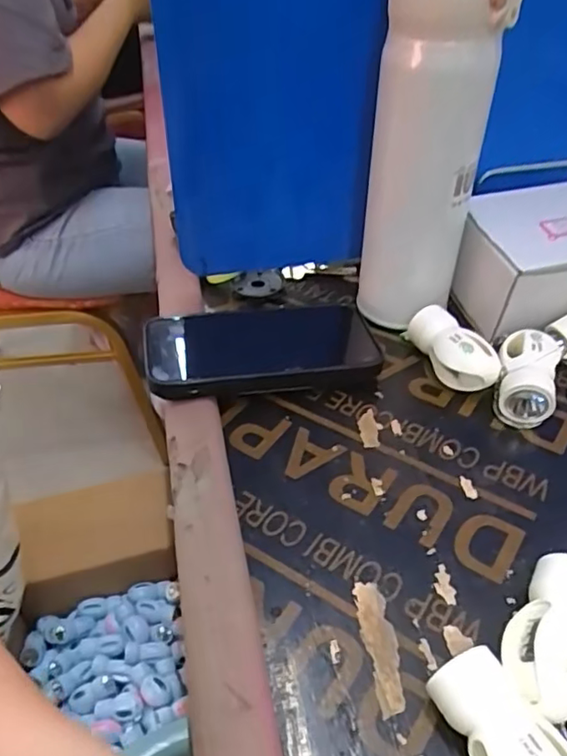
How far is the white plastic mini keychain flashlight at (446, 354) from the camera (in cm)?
38.3
